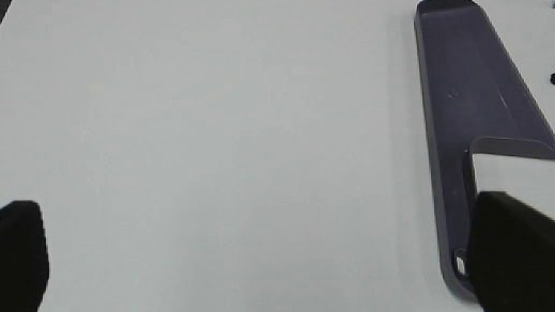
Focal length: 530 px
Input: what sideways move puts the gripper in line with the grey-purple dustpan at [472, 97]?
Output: 8.2in right
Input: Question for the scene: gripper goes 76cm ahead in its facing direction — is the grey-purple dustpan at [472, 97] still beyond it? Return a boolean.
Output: false
